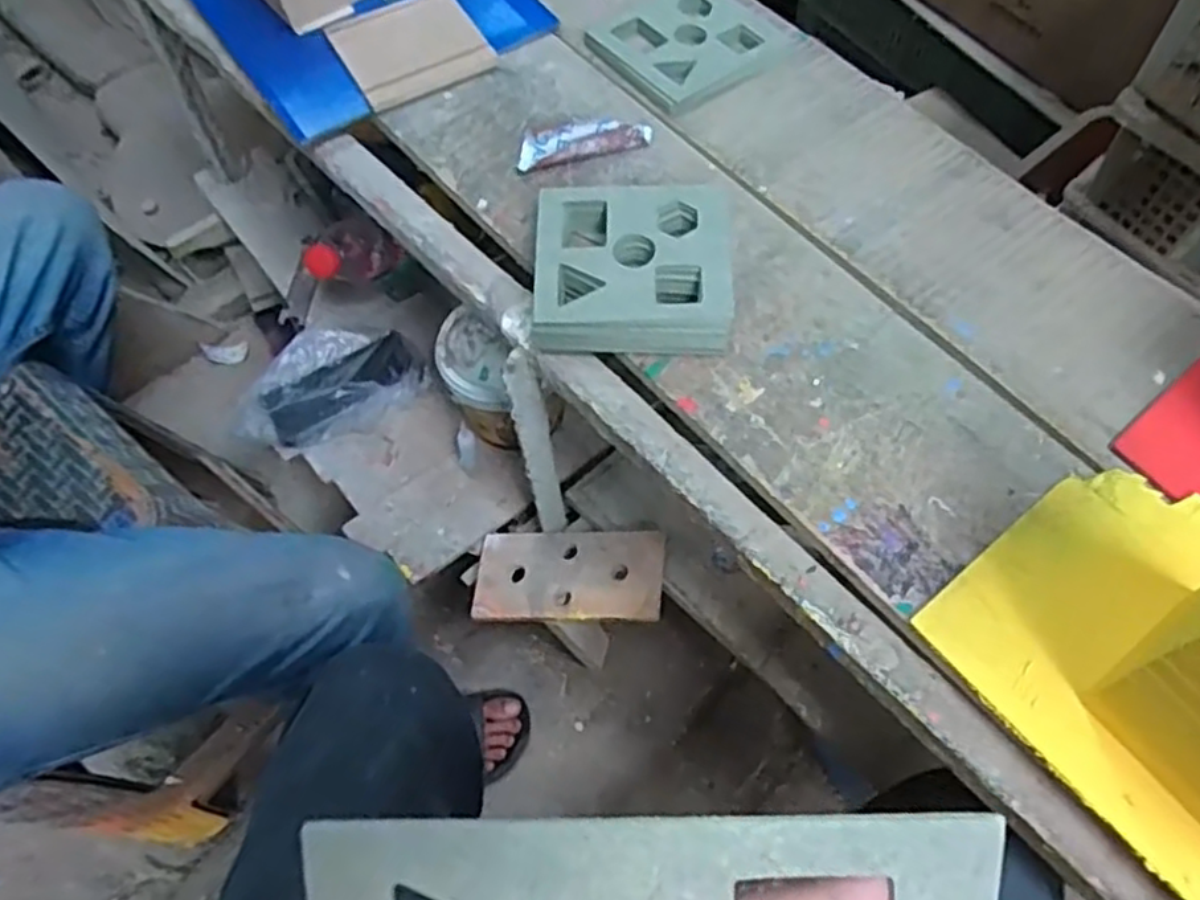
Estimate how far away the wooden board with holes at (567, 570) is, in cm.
83.4
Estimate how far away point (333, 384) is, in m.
0.889
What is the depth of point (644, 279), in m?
0.586
